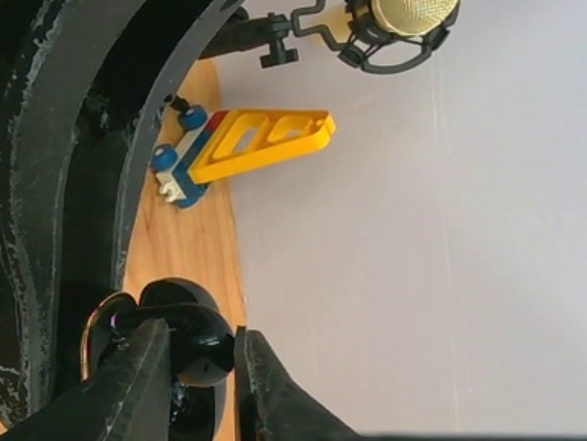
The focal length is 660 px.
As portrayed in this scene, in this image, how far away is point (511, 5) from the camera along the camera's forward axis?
0.568m

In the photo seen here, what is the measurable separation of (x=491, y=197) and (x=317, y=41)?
0.225 metres

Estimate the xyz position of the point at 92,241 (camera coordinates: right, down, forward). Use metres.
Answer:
(-0.050, 0.005, 0.158)

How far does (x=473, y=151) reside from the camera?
1.958 ft

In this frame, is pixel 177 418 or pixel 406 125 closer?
pixel 177 418

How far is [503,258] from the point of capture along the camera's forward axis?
594mm

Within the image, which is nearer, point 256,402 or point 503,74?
point 256,402

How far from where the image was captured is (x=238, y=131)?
2.019 ft

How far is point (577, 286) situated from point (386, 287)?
0.169 metres

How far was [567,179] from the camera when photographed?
1.844ft

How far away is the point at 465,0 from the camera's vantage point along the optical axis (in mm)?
585

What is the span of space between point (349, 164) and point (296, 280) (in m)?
0.138

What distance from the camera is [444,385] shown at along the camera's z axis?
63.6 centimetres

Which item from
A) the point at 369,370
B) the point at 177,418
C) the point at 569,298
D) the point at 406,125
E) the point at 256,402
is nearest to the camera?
the point at 256,402

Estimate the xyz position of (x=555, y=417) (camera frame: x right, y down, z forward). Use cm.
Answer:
(22.8, 17.3, 58.8)

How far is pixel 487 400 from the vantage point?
61.6 cm

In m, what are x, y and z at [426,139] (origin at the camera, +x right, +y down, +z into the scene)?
(0.119, -0.073, 0.617)

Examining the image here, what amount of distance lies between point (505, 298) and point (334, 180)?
0.643 ft

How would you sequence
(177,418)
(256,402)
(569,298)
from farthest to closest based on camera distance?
1. (569,298)
2. (177,418)
3. (256,402)

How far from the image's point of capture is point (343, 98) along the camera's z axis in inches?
25.73

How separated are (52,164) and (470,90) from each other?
0.520 meters

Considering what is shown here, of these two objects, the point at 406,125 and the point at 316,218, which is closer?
the point at 406,125

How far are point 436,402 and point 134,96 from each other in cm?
56.3
